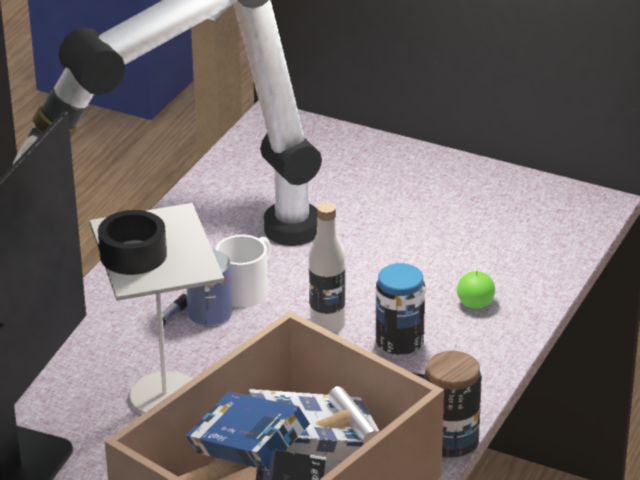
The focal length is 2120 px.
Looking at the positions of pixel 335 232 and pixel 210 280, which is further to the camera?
pixel 335 232

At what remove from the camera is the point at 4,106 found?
5.023 meters

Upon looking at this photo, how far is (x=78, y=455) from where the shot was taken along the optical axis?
3.244m

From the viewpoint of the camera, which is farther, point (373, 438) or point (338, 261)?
point (338, 261)

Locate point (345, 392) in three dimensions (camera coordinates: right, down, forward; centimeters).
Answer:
(3.8, 22.5, 313.2)

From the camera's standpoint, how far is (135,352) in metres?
3.451

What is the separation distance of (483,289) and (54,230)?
740 mm

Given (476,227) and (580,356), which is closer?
(476,227)

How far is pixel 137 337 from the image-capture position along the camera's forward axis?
3.484 meters

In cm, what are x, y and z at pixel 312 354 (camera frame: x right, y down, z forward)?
(-1.2, 17.6, 325.0)

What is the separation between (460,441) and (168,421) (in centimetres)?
45.0

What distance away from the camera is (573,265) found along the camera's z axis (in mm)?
3637

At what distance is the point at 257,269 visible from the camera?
11.536 feet

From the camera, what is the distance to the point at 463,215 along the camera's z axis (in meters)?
3.764

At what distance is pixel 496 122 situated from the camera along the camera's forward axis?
3.866 metres

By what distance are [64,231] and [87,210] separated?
1.788 meters

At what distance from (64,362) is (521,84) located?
3.218 ft

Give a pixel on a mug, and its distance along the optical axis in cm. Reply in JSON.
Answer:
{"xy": [247, 268], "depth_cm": 350.4}
